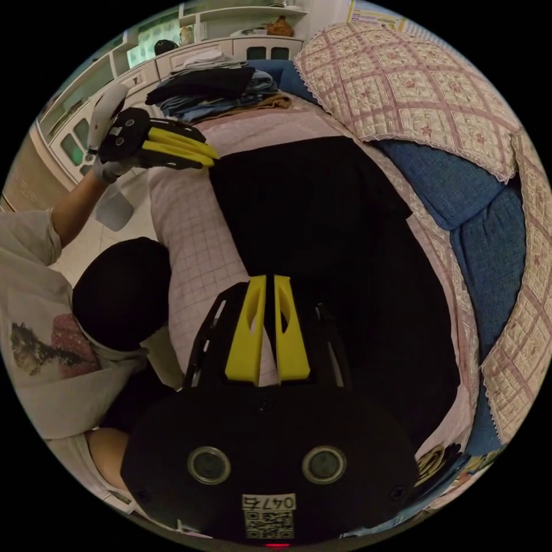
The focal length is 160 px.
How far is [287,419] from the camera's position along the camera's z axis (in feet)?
0.132

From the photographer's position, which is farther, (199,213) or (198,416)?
(199,213)

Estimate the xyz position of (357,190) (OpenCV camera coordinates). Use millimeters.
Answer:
(171, -186, 286)

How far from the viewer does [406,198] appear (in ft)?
1.085

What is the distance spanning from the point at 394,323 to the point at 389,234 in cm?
16.8

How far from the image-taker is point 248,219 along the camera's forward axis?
261 millimetres

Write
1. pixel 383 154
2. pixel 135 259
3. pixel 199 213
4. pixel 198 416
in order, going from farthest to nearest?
pixel 383 154, pixel 199 213, pixel 135 259, pixel 198 416

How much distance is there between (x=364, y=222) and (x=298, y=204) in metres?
0.129

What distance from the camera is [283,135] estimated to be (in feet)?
1.159

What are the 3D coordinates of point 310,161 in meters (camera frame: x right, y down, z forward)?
(0.076, -0.266, 0.304)

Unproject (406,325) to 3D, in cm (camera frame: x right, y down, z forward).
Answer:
(23.2, 8.3, 22.6)

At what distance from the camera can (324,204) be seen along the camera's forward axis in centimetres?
27.4

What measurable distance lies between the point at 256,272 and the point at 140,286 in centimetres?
19.7

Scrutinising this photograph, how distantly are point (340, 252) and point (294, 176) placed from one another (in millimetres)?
184

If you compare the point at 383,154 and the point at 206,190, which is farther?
the point at 383,154

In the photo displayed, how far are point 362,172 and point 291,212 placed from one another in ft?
0.742

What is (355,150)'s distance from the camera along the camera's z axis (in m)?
0.321

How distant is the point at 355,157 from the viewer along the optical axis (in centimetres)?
31.4

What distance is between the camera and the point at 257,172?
29.0cm

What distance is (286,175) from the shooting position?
0.289 meters

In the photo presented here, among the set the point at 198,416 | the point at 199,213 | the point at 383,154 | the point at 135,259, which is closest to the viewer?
the point at 198,416

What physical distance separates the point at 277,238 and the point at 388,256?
0.205 metres
